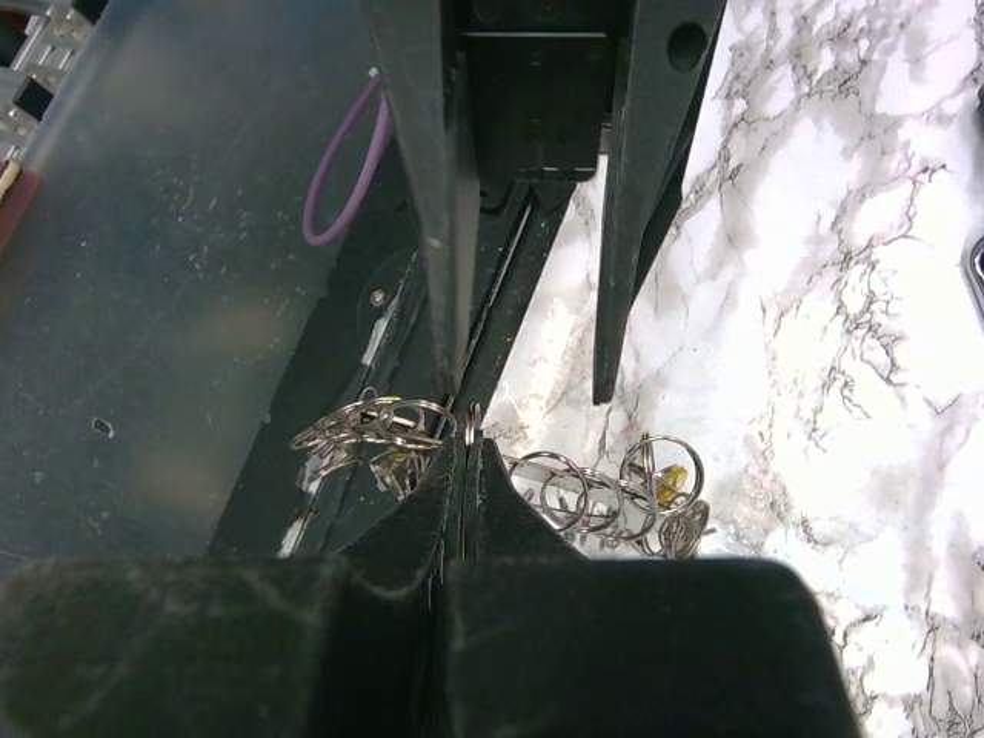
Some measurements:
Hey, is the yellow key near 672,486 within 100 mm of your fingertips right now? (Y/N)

N

